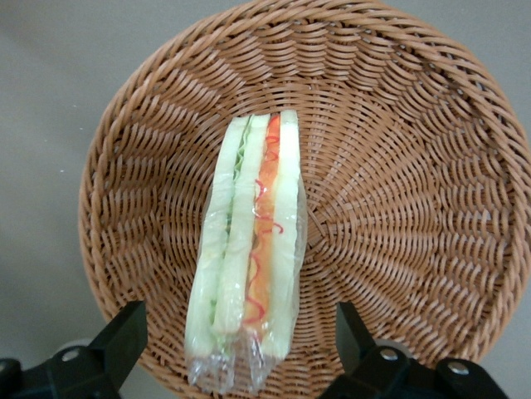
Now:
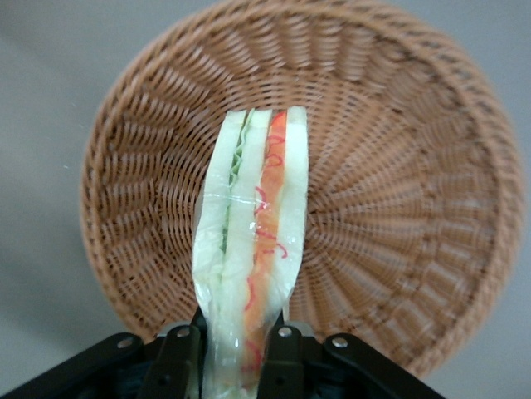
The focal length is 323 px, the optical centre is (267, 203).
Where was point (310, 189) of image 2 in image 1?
[321, 198]
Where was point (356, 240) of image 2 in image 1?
[366, 253]
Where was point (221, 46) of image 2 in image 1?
[238, 50]
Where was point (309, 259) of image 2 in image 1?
[317, 272]
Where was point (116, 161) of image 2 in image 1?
[121, 165]
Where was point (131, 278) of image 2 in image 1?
[129, 291]
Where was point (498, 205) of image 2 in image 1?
[512, 218]
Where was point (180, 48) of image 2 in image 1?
[196, 50]
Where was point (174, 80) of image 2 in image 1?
[187, 82]
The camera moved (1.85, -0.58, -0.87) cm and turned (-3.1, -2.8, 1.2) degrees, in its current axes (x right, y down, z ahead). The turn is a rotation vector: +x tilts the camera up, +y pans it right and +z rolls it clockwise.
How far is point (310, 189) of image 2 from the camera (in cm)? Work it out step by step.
In image 1: (321, 198)
Lens distortion: small
With the camera's turn undone = (321, 198) rotated by (3.1, 2.8, -1.2) degrees = (337, 179)
Parallax in x = 337 − 310 = 27 px
Pixels from centre = 337 − 267 = 70 px
Depth = (focal length × move right − pixels from centre × move ahead) ÷ parallax = (323 × 1.85 − 70 × (-0.87)) ÷ 27 = (597.55 − (-60.9)) ÷ 27 = 658.45 ÷ 27 = 24.4 cm
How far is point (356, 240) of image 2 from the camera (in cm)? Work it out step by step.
In image 1: (366, 253)
Lens distortion: small
With the camera's turn undone = (366, 253) rotated by (3.1, 2.8, -1.2) degrees = (384, 234)
Parallax in x = 384 − 356 = 28 px
Pixels from centre = 384 − 267 = 117 px
Depth = (focal length × move right − pixels from centre × move ahead) ÷ parallax = (323 × 1.85 − 117 × (-0.87)) ÷ 28 = (597.55 − (-101.79)) ÷ 28 = 699.34 ÷ 28 = 25.0 cm
